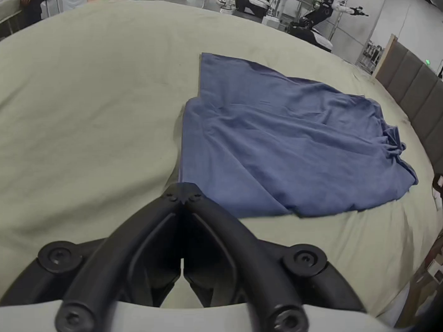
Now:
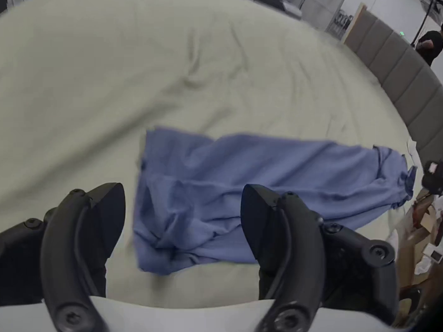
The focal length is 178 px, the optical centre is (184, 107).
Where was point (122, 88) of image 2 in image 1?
[152, 128]
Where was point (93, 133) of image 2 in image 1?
[112, 181]
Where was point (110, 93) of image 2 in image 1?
[137, 132]
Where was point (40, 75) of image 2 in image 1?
[59, 96]
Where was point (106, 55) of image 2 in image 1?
[136, 84]
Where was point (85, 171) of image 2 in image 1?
[98, 224]
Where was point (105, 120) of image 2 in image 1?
[128, 167]
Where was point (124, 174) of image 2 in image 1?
hidden
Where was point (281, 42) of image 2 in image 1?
[320, 80]
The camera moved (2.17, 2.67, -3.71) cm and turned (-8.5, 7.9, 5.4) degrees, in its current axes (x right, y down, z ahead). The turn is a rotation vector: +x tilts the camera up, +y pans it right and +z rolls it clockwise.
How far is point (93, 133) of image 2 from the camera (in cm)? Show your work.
Same point in image 1: (112, 181)
Lens distortion: too large to triangulate
Depth by eye ≈ 19.8 cm
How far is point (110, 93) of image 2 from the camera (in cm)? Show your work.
Same point in image 1: (137, 132)
Lens distortion: too large to triangulate
Depth by eye ≈ 24.1 cm
